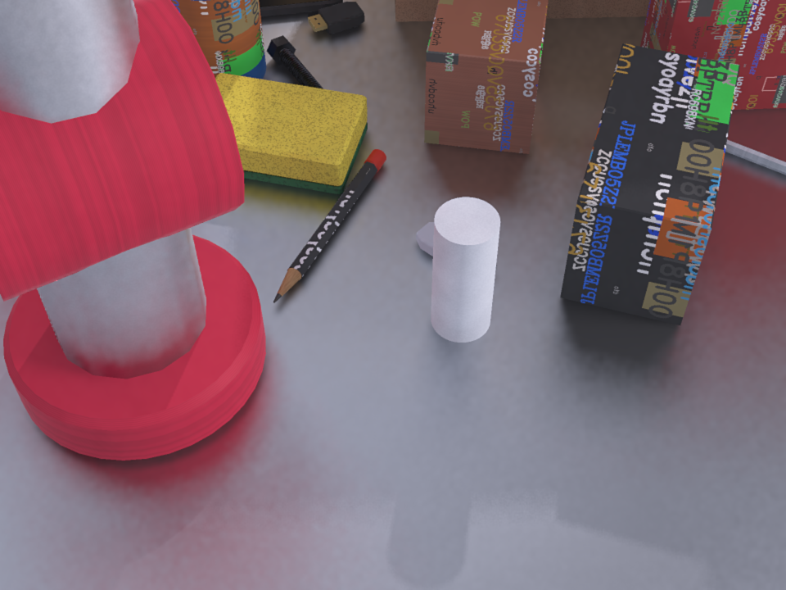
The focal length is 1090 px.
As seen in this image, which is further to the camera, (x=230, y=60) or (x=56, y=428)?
(x=230, y=60)

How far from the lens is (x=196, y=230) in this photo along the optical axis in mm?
642

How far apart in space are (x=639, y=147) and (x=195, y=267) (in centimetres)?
23.8

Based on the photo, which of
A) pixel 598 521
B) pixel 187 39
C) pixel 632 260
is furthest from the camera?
pixel 632 260

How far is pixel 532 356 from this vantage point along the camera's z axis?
582mm

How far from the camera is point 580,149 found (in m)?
0.685

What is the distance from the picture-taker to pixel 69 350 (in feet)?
1.735

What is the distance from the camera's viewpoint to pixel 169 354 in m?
0.532

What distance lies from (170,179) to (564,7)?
16.39 inches

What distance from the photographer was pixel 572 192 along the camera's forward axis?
661 millimetres

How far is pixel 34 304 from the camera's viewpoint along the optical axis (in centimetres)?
56.2

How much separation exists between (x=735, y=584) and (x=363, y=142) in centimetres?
34.6

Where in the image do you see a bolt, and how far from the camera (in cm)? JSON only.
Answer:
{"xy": [291, 61], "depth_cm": 72.4}

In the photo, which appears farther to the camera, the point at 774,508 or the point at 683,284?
the point at 683,284

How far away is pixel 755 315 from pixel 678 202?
3.81 inches

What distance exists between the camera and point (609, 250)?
0.567 m

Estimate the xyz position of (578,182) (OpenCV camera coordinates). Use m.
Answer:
(0.113, -0.069, 0.666)

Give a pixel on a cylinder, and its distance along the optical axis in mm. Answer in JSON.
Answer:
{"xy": [463, 268], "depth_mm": 542}

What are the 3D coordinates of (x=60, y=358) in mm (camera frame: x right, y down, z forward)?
(-164, 31, 540)
